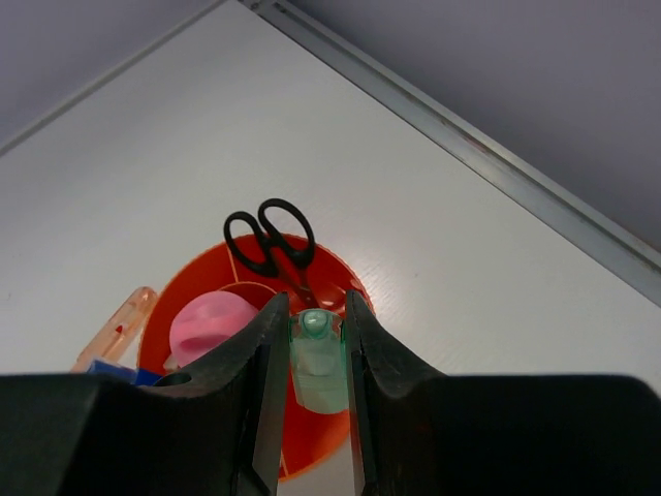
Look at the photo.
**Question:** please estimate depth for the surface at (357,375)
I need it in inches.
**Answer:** 3.4 inches

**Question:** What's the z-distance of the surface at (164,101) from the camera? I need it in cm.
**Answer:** 47.9 centimeters

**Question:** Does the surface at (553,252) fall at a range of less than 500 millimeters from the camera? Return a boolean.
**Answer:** true

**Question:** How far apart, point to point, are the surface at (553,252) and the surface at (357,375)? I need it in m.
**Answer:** 0.304 meters

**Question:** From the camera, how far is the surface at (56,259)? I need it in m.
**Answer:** 0.404 meters

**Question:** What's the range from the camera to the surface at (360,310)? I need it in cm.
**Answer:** 12.4 centimeters

